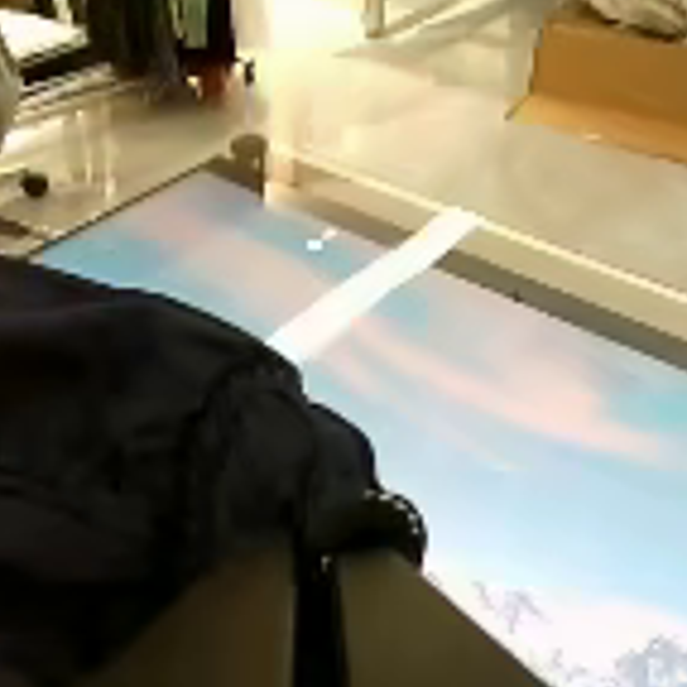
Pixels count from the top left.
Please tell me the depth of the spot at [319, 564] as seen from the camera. Approximately 146 mm
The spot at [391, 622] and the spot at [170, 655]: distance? Approximately 27 mm
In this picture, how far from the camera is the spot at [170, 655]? Approximately 111 mm
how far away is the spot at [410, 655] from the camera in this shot Approximately 114 mm
